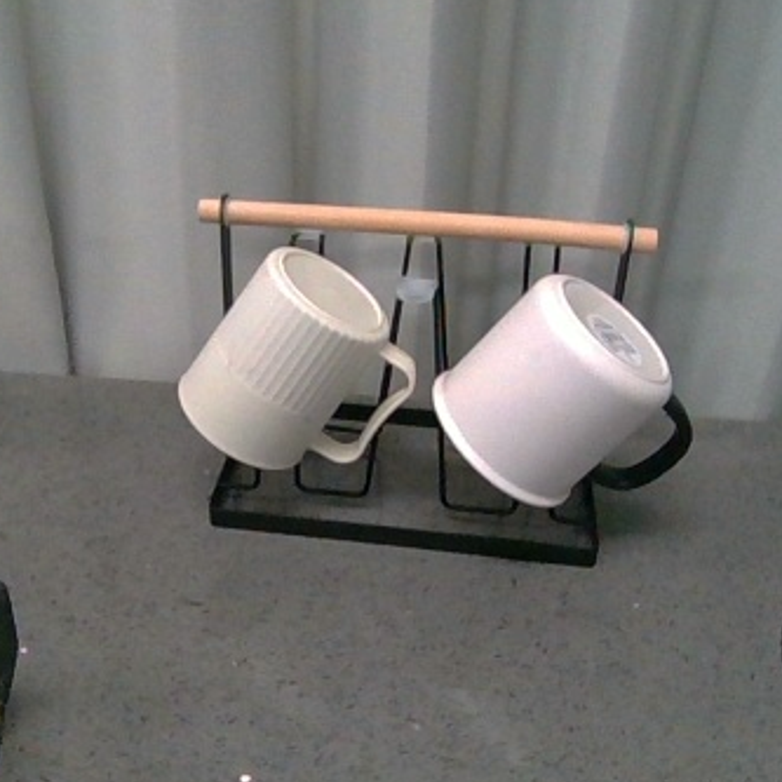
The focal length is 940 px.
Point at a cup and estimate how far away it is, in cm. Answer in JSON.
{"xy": [299, 336], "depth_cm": 47.1}
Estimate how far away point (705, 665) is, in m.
0.463
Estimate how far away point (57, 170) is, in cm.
64.1
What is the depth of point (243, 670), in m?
0.463
